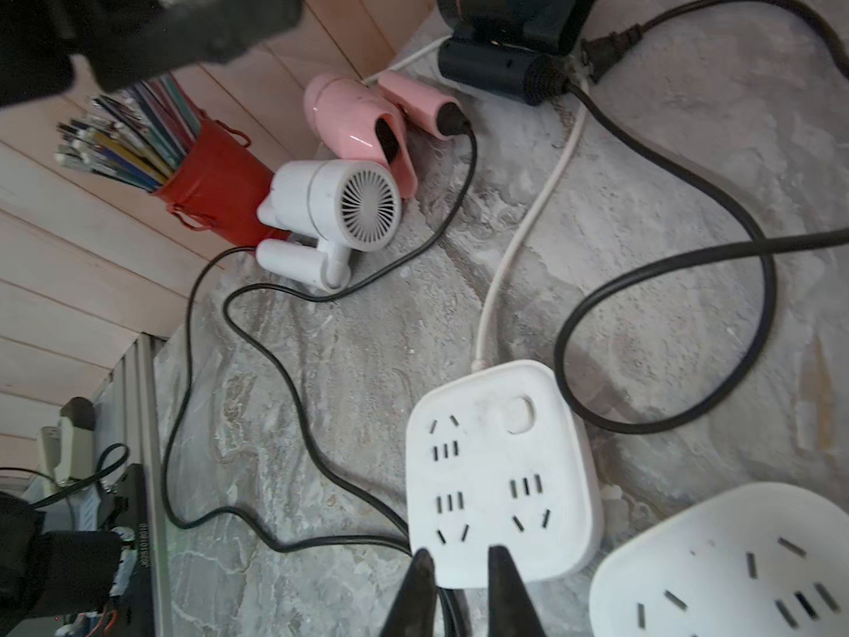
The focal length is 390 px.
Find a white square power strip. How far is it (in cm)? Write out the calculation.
Pixel: (500, 472)
Edges: (406, 494), (591, 458)
Size in the image = √((591 − 406)² + (494 − 458)²) = 188 px
True size ≈ 9.9 cm
Distance = focal length × true size ÷ size in the image = 390 × 9.9 ÷ 188 = 20.5 cm
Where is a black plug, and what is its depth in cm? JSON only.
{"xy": [601, 52], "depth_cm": 27.8}
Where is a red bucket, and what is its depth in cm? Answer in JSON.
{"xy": [219, 186], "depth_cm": 37.9}
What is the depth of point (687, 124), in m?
0.240
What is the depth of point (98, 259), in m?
0.483
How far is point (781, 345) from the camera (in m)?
0.177
